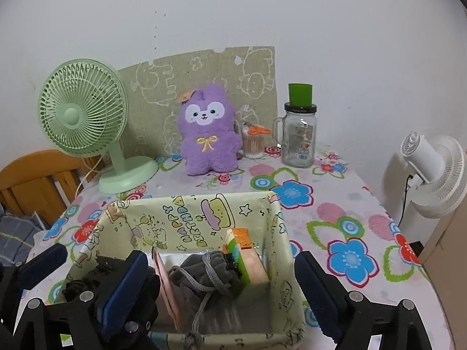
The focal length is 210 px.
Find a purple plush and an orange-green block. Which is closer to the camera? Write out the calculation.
Purple plush: at (207, 135), depth ≈ 43.1 cm
Orange-green block: at (245, 255), depth ≈ 19.1 cm
Compare the depths: 19.1 < 43.1
Closer to the camera: orange-green block
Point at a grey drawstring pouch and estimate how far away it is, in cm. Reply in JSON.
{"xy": [208, 269], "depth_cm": 16.6}
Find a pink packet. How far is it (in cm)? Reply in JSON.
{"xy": [166, 286], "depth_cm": 16.7}
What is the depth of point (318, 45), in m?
0.390
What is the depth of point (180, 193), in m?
0.417
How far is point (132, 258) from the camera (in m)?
0.099
